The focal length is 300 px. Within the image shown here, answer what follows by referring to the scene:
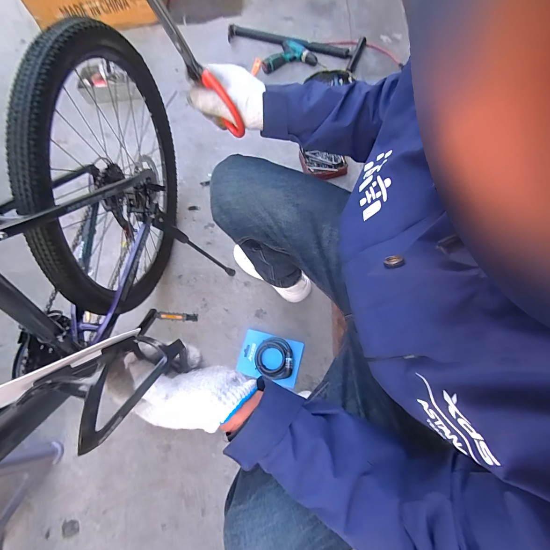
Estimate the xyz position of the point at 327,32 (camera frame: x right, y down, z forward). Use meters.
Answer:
(0.225, -1.039, 1.287)

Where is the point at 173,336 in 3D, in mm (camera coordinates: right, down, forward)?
(-305, 184, 906)

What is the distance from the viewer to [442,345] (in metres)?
0.21

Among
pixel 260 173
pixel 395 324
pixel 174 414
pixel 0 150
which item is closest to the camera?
pixel 395 324

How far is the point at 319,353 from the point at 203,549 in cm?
54.2

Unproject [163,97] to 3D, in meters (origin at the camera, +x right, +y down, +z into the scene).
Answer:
(-0.490, -0.782, 1.319)

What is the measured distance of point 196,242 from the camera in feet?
3.42

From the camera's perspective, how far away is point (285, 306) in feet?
3.07

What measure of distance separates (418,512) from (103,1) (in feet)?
6.70

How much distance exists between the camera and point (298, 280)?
0.85 m

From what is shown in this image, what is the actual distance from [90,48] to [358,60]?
40.74 inches

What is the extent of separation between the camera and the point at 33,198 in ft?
1.52

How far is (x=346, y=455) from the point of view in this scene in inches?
11.84

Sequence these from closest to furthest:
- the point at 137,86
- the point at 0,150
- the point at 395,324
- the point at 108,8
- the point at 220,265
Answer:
the point at 395,324
the point at 137,86
the point at 220,265
the point at 0,150
the point at 108,8

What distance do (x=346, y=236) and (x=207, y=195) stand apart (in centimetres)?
89.9

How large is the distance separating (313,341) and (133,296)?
520 mm

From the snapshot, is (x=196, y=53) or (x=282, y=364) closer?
(x=282, y=364)

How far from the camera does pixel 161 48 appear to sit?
140.9cm

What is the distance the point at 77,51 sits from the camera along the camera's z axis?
507 millimetres

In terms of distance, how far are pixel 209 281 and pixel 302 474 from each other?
0.76m

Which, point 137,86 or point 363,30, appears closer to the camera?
point 137,86

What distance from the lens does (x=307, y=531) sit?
322 mm
